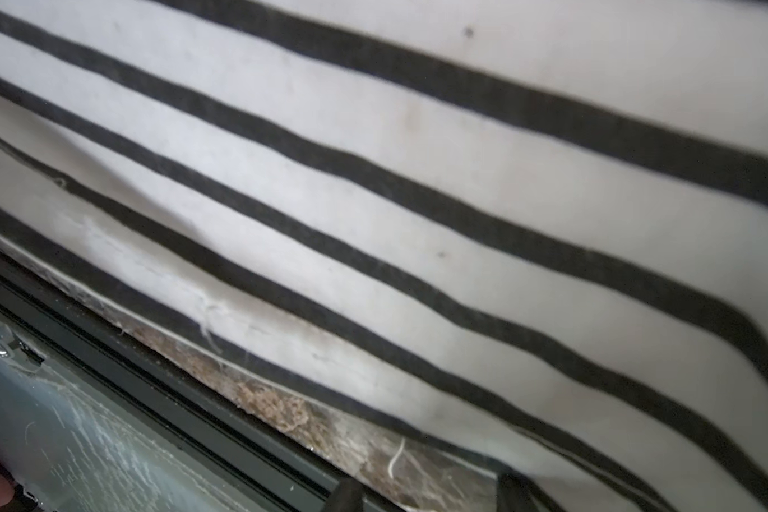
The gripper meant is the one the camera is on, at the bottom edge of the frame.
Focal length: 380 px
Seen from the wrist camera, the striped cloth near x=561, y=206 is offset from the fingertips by 2.1 centimetres to the right.
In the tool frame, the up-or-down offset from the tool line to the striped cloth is 7.1 centimetres up.
